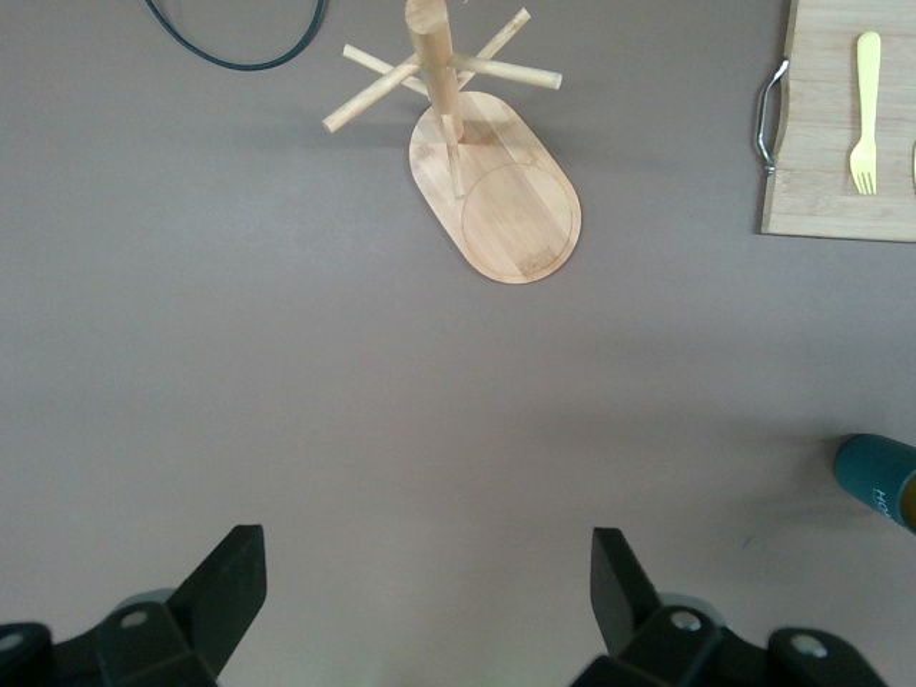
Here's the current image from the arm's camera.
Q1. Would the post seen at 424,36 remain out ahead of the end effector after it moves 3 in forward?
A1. yes

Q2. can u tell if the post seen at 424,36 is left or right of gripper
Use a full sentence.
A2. Relative to the gripper, the post seen at 424,36 is on the left.

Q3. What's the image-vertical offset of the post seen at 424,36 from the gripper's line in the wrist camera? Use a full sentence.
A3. Viewed through the wrist-mounted camera, the post seen at 424,36 is displaced vertically from the gripper's boresight by 9.2 in up.

